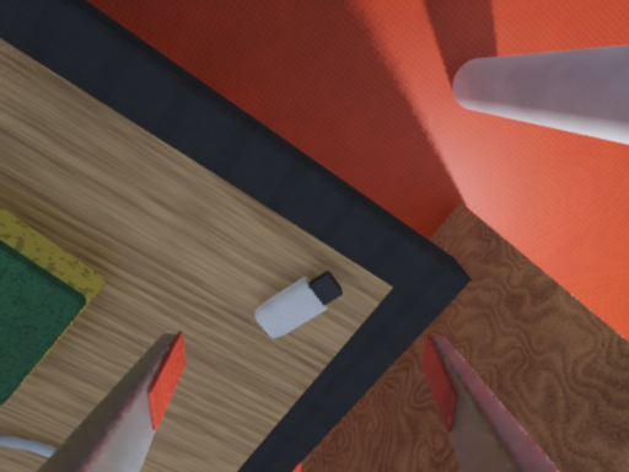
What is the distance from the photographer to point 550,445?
0.416 meters

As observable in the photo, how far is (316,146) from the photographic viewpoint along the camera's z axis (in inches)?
31.62

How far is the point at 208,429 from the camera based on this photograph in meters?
0.229

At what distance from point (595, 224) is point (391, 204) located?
440mm

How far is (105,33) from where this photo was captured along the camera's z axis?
156 millimetres

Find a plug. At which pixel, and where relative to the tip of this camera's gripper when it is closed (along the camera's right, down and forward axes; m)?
[297, 304], offset (-0.005, -0.001, 0.070)

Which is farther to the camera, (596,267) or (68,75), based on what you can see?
(596,267)

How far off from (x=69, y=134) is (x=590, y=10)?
2.893 ft

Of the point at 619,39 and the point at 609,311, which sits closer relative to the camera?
the point at 619,39

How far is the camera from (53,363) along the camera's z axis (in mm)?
211

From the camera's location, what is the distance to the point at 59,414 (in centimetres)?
22.3

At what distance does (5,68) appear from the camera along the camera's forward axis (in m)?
0.160

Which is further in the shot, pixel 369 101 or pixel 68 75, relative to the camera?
pixel 369 101

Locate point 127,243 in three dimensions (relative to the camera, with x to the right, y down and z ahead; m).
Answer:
(-0.085, 0.004, 0.187)

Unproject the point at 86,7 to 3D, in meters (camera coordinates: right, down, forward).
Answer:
(-0.090, -0.090, 0.163)

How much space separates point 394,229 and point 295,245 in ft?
0.152

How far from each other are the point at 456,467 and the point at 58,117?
54.2cm

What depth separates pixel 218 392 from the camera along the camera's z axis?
0.720ft
